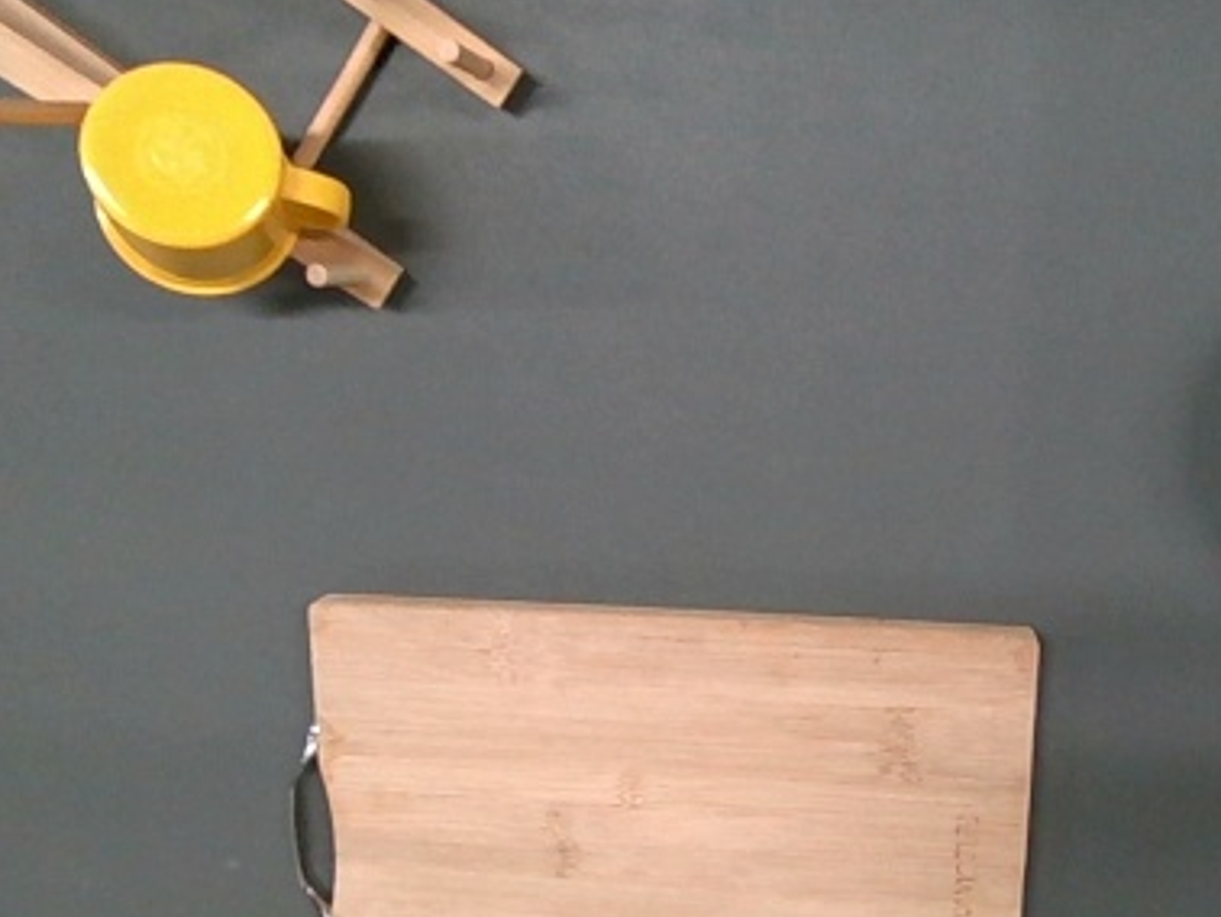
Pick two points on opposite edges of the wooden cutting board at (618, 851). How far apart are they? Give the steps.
Actual size ≈ 32.4 cm
Endpoints: (336, 838), (1023, 872)
Size in the image = sqrt((1023 - 336)^2 + (872 - 838)^2) = 688 px
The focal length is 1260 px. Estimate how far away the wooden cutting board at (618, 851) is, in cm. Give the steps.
Distance from the camera = focal length * actual size / size in the image = 1260 * 32.4 / 688 = 59.3 cm
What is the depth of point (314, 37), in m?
0.529
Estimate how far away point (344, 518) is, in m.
0.574
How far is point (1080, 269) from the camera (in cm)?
51.8
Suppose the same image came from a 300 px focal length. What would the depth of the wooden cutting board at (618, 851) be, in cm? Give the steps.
Distance from the camera = focal length * actual size / size in the image = 300 * 32.4 / 688 = 14.1 cm
